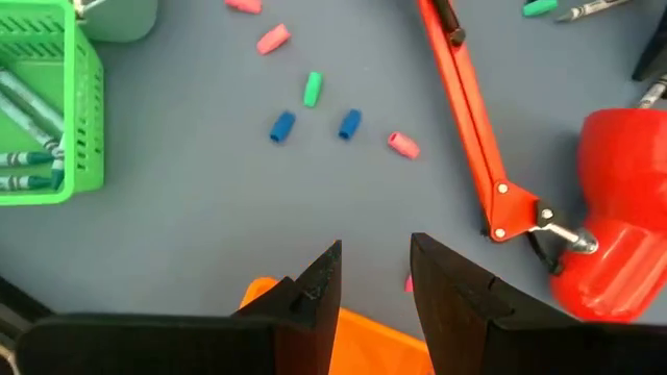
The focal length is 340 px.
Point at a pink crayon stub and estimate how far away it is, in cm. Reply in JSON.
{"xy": [276, 36], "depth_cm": 24.3}
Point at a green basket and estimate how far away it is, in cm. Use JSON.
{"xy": [47, 52], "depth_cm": 21.9}
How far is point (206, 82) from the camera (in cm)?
24.2
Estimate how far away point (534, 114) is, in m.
0.276
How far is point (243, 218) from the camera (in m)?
0.241
